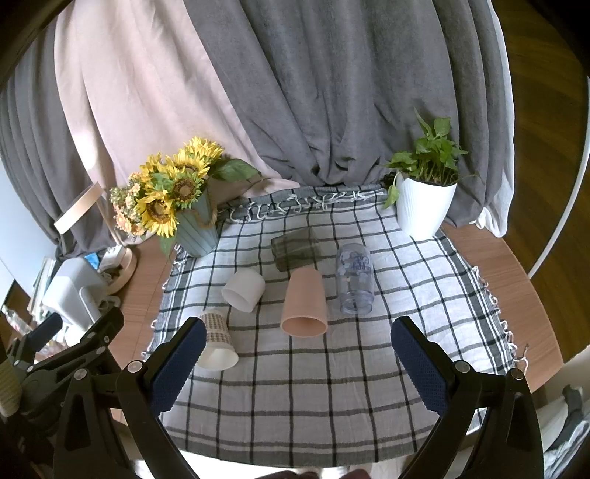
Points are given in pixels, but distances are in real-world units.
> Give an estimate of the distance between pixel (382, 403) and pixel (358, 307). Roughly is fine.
Approx. 162 millimetres
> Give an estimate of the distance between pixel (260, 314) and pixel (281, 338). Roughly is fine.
Approx. 65 millimetres
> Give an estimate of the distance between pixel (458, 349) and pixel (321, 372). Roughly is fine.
Approx. 239 millimetres
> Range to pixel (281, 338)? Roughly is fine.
Approx. 371 millimetres
